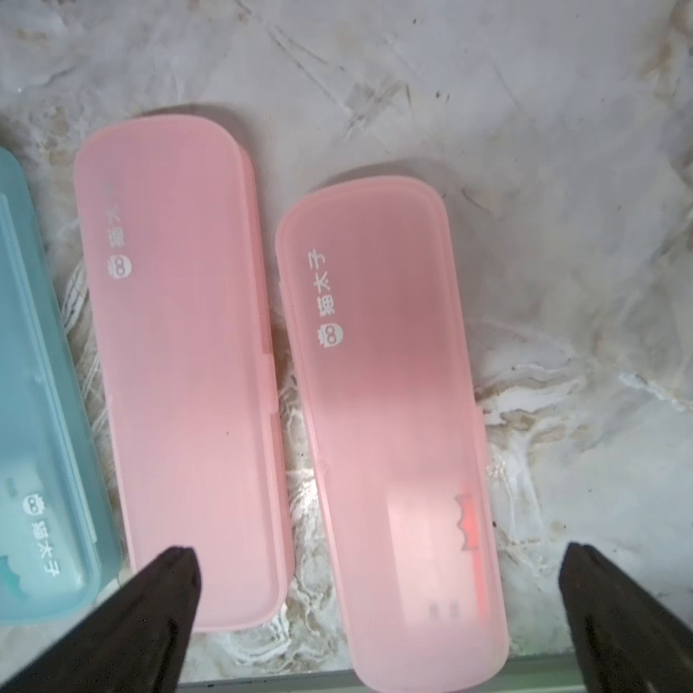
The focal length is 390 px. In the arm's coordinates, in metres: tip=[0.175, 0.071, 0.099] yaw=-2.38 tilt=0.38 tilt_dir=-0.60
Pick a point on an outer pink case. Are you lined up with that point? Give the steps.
Outer pink case: pixel (165, 181)
Spot straight below the gripper: (399, 453)
Error right in the picture ≈ -0.101 m
Error up in the picture ≈ 0.109 m
Picture right, in the arm's axes = (cos(yaw), sin(yaw)) = (cos(-2.38), sin(-2.38)) = (-0.724, -0.690)
Picture up, in the arm's axes = (-sin(yaw), cos(yaw)) = (0.690, -0.724)
Move = error right · picture right + error up · picture up = -0.101 · (-0.724, -0.690) + 0.109 · (0.690, -0.724) = (0.148, -0.009) m
Target = tip + move = (0.175, 0.071) + (0.148, -0.009) = (0.323, 0.062) m
Distance to move = √(0.148² + (-0.009)²) = 0.148 m
Lined up (within 0.02 m)? 0.148 ≥ 0.02, so no
